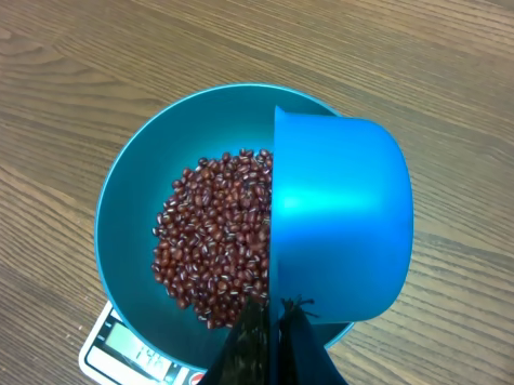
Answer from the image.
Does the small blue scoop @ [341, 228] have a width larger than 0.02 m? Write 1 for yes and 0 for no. 1
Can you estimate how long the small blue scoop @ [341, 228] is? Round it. In the real world, the longest dimension of the small blue scoop @ [341, 228] is about 0.07 m.
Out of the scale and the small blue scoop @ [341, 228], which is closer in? Comparing how far the scale and the small blue scoop @ [341, 228] are from the camera, the nearer is the small blue scoop.
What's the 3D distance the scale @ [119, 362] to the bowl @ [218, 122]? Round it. The segment joining the scale @ [119, 362] and the bowl @ [218, 122] has a length of 0.19 m.
